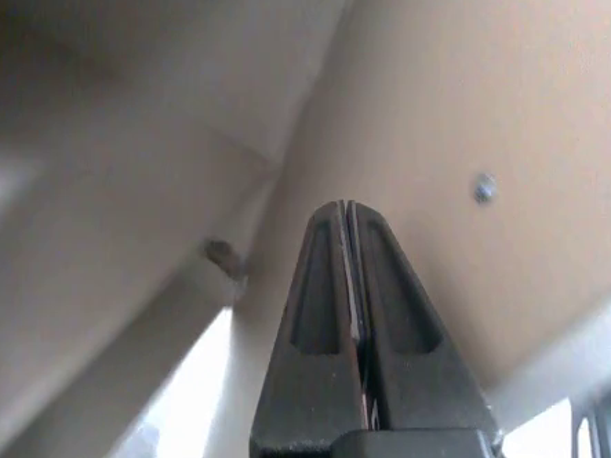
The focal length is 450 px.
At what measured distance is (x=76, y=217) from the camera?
367mm

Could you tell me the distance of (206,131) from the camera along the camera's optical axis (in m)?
0.497

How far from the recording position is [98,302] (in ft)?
1.053

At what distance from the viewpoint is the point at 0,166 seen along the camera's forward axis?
1.245 ft

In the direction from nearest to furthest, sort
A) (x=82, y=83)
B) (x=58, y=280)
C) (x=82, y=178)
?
1. (x=58, y=280)
2. (x=82, y=178)
3. (x=82, y=83)

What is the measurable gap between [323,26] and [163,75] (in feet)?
0.623

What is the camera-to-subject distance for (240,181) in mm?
466

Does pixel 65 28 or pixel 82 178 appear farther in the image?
pixel 65 28

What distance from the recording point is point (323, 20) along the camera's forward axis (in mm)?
389

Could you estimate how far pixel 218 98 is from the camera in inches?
18.61

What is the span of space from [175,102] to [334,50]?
0.647 feet

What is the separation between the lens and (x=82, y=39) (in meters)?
0.496

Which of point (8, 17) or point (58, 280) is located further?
point (8, 17)

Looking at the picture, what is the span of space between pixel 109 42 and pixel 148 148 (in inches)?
5.31

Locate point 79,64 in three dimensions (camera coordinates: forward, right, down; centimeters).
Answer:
(50.5, -25.2, -18.3)

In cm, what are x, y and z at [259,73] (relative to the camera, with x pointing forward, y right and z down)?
(44.0, -4.4, -15.1)

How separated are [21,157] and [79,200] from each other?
0.070 m
